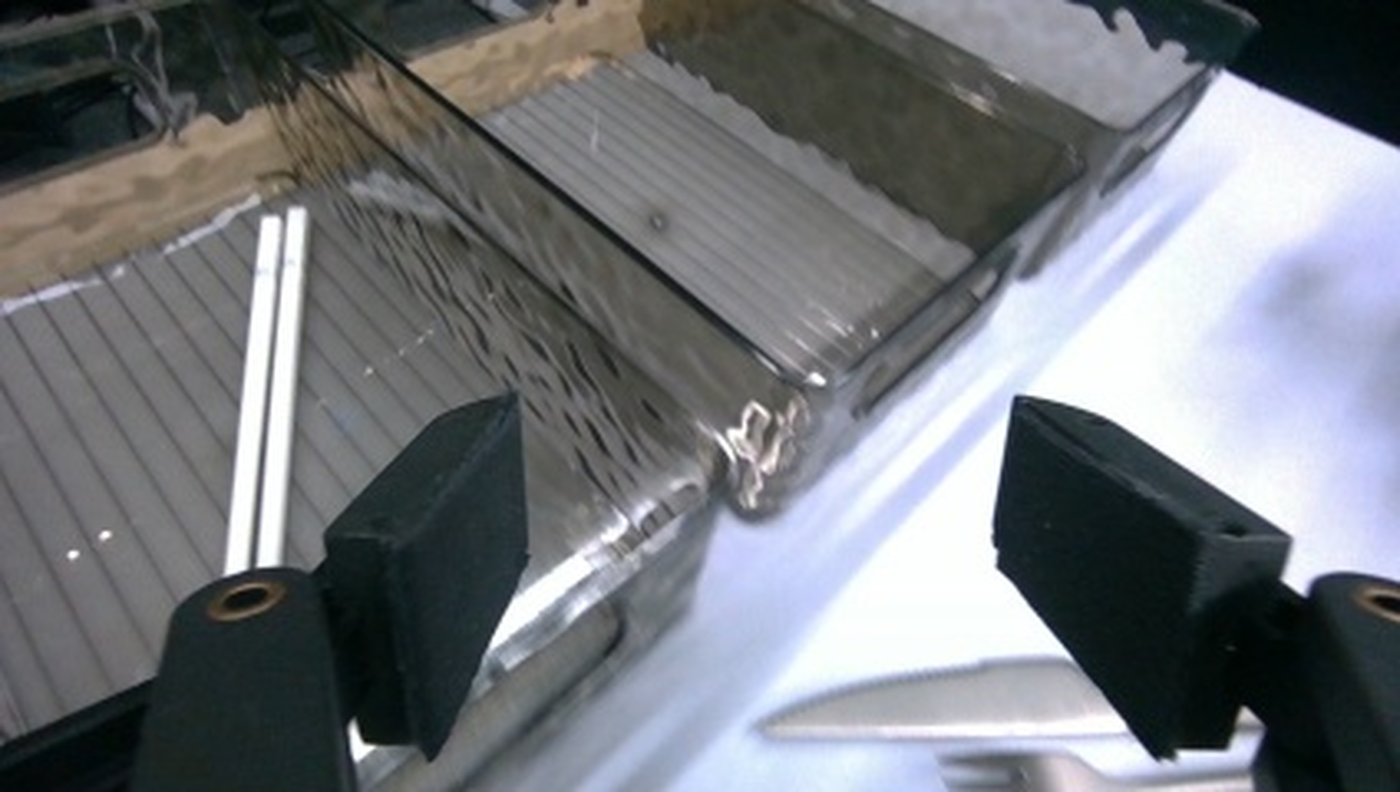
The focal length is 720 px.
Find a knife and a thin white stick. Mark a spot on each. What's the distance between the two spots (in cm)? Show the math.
Knife: pixel (1028, 697), depth ≈ 21.1 cm
Thin white stick: pixel (269, 235), depth ≈ 27.9 cm
Gap across the image ≈ 30.7 cm
Depth gap = 27.9 − 21.1 = 6.8 cm
Total distance = √(gap across the image² + depth gap²) = √(30.7² + 6.8²) = 31.4 cm
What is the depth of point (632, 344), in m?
0.22
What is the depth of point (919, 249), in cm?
31.8
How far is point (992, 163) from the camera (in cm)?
27.8
